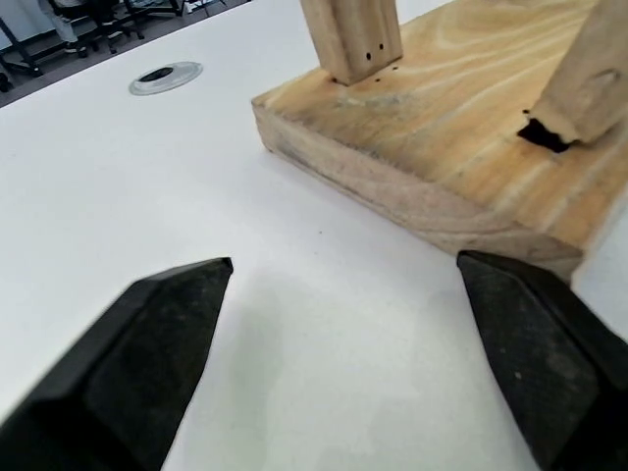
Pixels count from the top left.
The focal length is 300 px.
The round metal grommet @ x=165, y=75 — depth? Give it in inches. 10.7 inches, roughly.
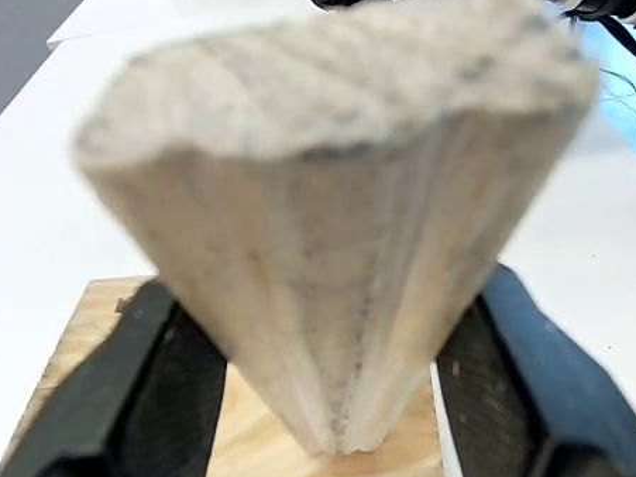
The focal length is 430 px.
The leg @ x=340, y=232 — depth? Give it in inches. 2.1 inches, roughly.
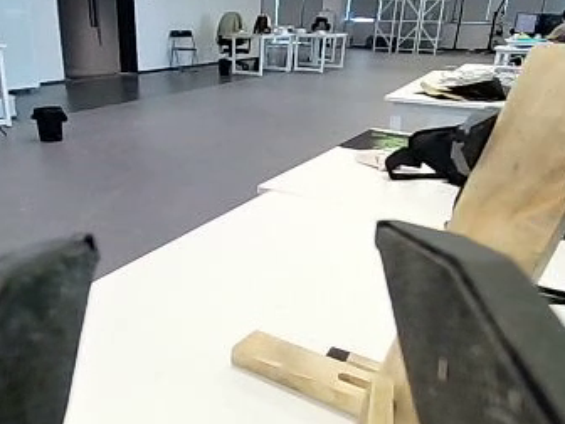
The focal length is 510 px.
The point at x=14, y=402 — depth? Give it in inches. 2.4 inches, roughly.
